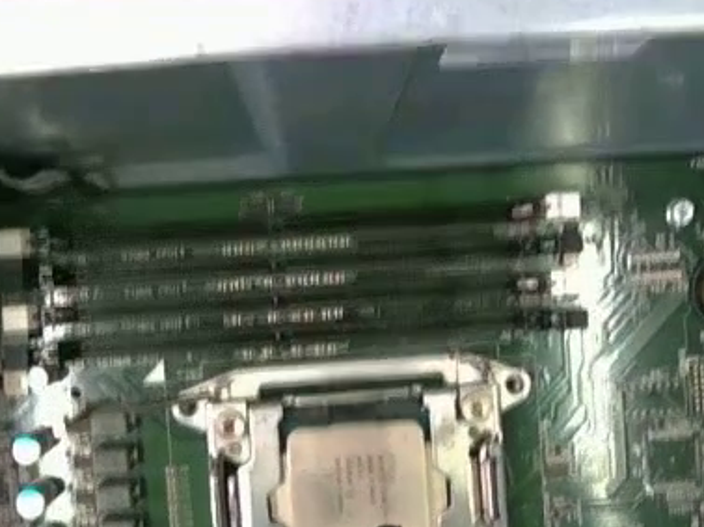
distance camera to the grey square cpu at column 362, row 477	20.4 cm
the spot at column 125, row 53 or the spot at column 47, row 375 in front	The spot at column 125, row 53
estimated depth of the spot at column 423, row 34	6.5 cm
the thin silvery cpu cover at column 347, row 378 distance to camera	21.0 cm
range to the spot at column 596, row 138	19.0 cm
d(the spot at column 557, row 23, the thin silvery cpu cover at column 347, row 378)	15.6 cm
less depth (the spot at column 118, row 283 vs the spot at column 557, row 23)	The spot at column 557, row 23
